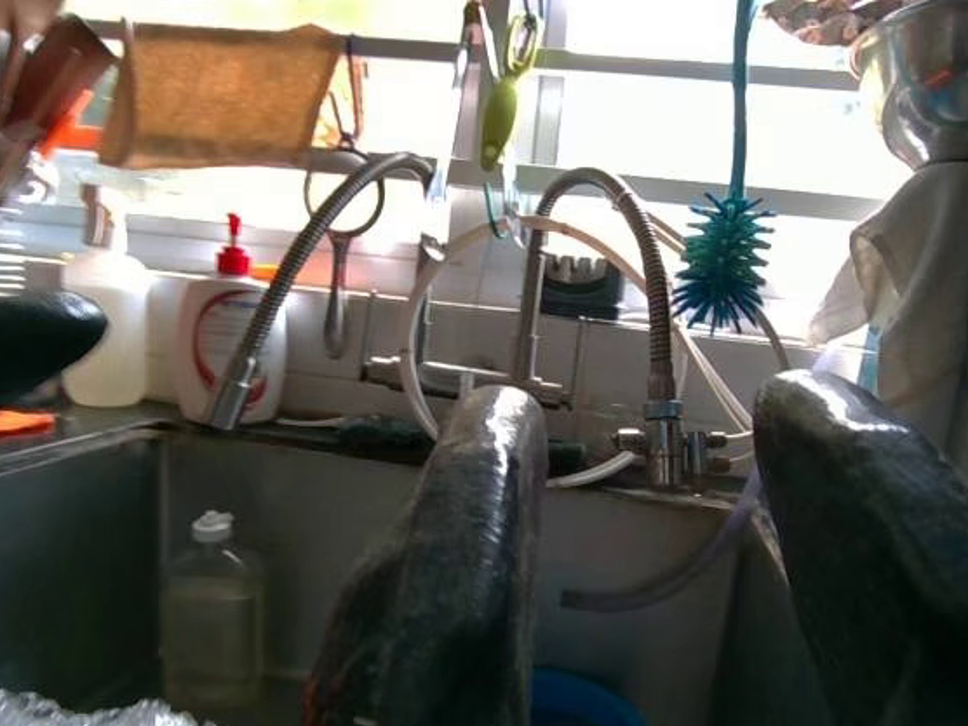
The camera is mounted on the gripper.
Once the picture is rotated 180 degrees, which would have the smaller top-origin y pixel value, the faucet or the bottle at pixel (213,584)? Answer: The bottle.
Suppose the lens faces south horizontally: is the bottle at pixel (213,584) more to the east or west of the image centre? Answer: East.
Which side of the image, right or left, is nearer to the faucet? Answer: Left.
